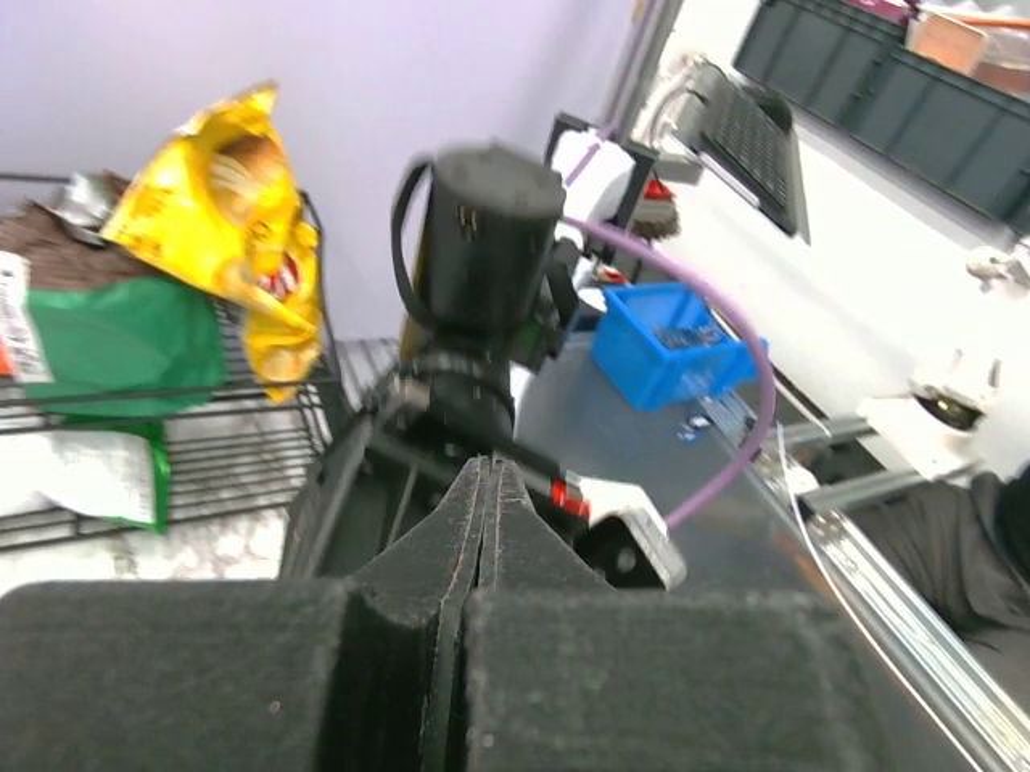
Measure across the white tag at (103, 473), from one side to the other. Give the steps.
Real size ≈ 6.9 cm
Edges: (97, 517), (110, 431)
Apparent size = √((110 - 97)² + (517 - 431)²) = 87 px
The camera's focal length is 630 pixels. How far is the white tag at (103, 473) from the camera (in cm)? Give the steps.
Depth = focal length × real size / apparent size = 630 × 6.9 / 87 = 50.0 cm
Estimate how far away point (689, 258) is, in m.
2.918
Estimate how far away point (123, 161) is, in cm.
55.2
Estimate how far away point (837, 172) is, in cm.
228.2
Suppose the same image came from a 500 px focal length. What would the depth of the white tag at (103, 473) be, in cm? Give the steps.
Depth = focal length × real size / apparent size = 500 × 6.9 / 87 = 39.7 cm
